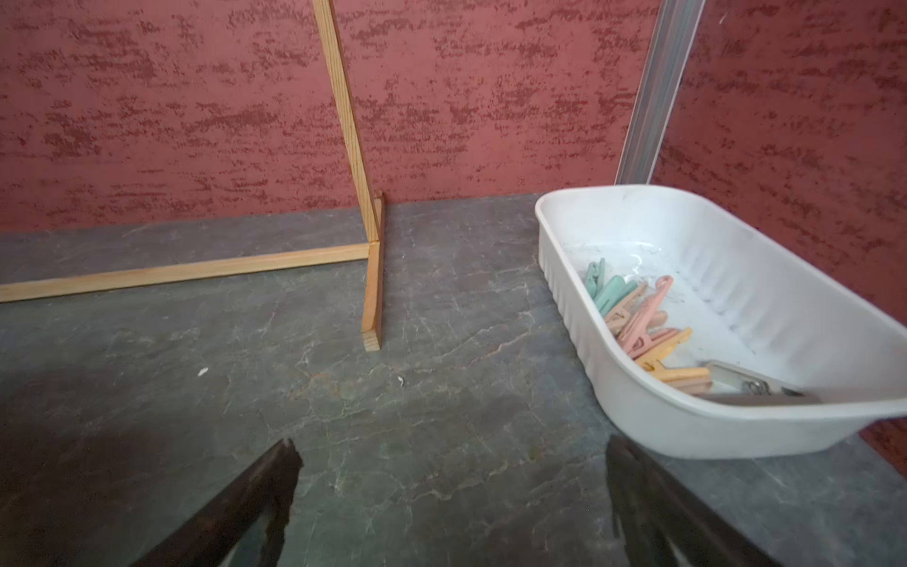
With respect to the gripper tips, the lateral displacement of the white oval plastic tub at x=687, y=421 is 121 mm to the right.
Measured along the approach axis, the fingertips are short of the white oval plastic tub at x=687, y=421 by 52 mm.
